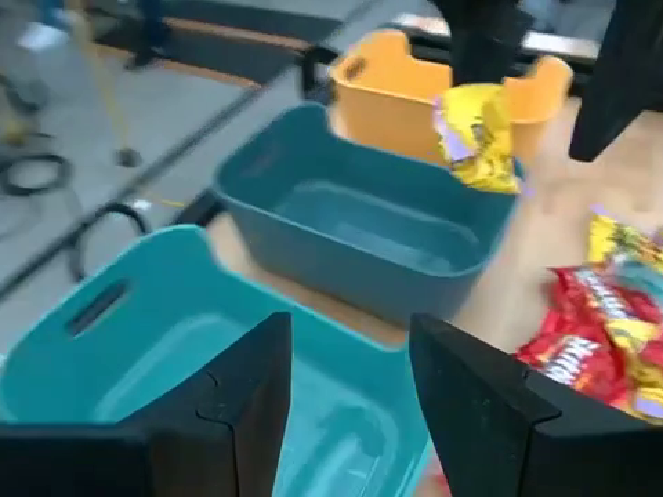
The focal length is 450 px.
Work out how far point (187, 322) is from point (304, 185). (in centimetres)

17.3 cm

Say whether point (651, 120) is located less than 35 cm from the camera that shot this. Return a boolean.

false

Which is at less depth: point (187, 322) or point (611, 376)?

point (611, 376)

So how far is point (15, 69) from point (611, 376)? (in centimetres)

328.4 cm

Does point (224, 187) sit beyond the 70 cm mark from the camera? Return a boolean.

false

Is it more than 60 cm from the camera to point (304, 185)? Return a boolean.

false

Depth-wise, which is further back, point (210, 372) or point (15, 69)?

point (15, 69)

